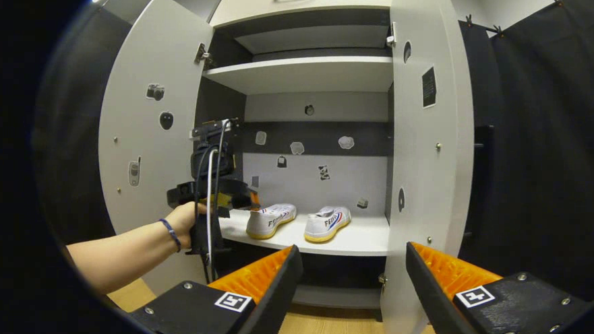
camera depth of the spot at pixel (x=348, y=82): 576mm
the spot at pixel (x=493, y=234) distance from viewpoint: 633mm
extra depth of the spot at pixel (x=381, y=47) over the spot at pixel (x=361, y=9): 228mm
the spot at pixel (x=376, y=229) distance from lens: 556mm
camera range gap the spot at pixel (x=329, y=282) over the spot at pixel (x=350, y=19): 174mm
dist the spot at pixel (x=329, y=282) to the spot at pixel (x=493, y=234): 790mm
